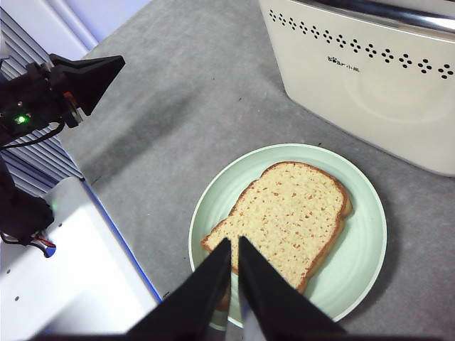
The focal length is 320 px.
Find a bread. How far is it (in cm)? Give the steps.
Pixel: (291, 211)
Opposite edges: (239, 195), (327, 253)
Span in the image = √((327 - 239)² + (253 - 195)²) = 105 px
Real span ≈ 11.0 cm
Depth = focal length × real span / span in the image = 320 × 11.0 / 105 = 33.5 cm
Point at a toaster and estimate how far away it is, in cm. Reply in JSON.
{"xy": [368, 65], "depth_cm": 25.5}
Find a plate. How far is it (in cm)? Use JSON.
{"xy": [345, 278], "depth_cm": 30.0}
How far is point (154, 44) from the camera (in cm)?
62.6
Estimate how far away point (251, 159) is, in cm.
37.8
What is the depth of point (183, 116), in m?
0.494
